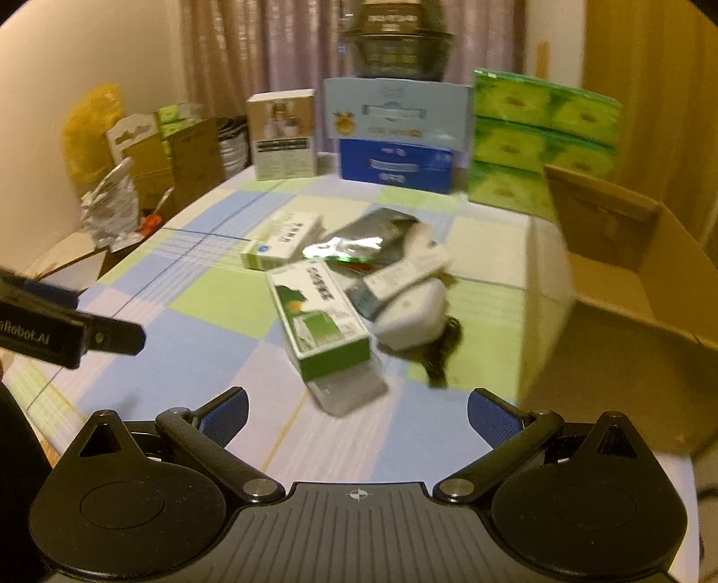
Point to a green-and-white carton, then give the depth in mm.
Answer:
(320, 320), 255 mm

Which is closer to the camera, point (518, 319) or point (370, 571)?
point (370, 571)

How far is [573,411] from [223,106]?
2109 mm

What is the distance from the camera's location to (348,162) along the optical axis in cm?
63.2

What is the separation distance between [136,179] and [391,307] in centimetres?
130.8

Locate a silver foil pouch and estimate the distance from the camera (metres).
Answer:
(369,234), 0.357 metres

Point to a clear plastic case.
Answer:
(351, 393)

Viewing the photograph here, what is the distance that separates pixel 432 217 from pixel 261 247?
278 mm

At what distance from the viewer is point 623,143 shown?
1.754 feet

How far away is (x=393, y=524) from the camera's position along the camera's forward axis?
0.048 meters

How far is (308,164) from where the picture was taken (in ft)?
2.148

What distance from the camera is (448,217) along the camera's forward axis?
529mm

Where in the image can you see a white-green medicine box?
(280, 241)

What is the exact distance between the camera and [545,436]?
7.1 cm

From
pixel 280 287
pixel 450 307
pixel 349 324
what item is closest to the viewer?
pixel 349 324

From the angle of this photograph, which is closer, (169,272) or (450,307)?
(450,307)

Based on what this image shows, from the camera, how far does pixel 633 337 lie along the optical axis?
0.157m

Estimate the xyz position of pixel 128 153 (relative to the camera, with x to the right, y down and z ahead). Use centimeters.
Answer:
(-94.1, -64.3, 102.9)

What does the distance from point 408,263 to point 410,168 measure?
0.326m

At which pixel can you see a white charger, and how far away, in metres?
[410, 320], 0.283 metres

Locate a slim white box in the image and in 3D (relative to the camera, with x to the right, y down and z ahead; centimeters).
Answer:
(406, 274), at (5.0, -3.8, 34.6)

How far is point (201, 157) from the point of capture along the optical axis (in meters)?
1.233

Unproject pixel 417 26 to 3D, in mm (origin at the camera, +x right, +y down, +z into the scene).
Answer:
(101, -482, 411)
